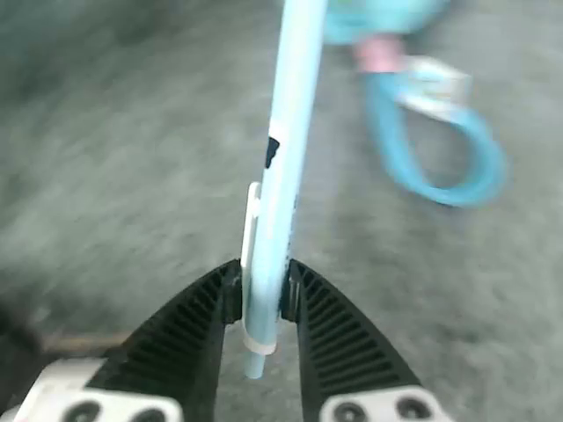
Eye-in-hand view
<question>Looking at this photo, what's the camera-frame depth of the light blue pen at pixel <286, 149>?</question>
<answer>107 mm.</answer>
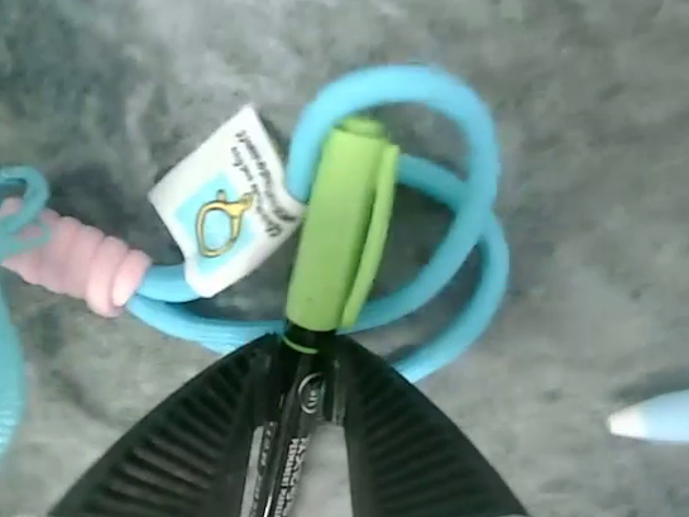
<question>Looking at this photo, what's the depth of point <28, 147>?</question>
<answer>123 mm.</answer>
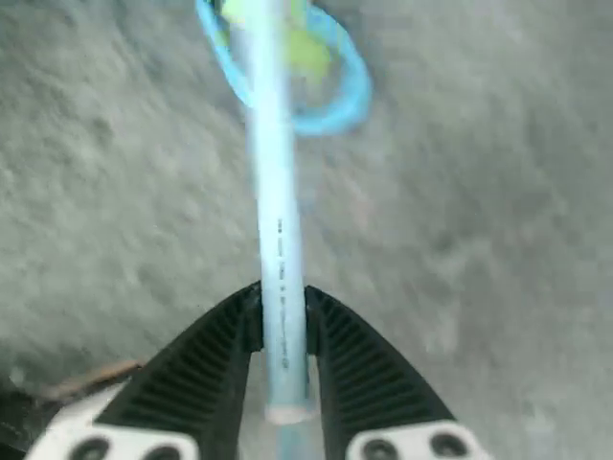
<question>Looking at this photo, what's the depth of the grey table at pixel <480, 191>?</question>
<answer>213 mm.</answer>
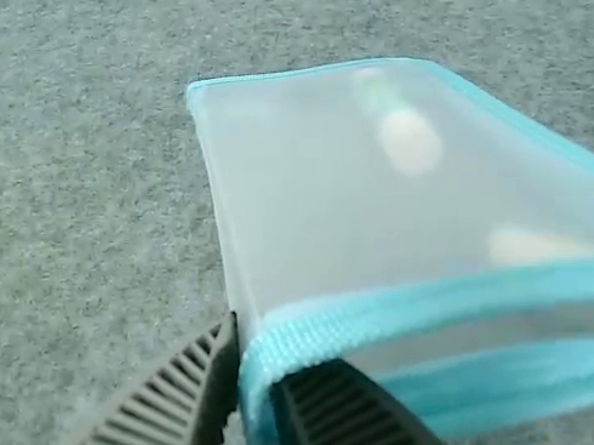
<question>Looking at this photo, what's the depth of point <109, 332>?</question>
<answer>211 mm.</answer>
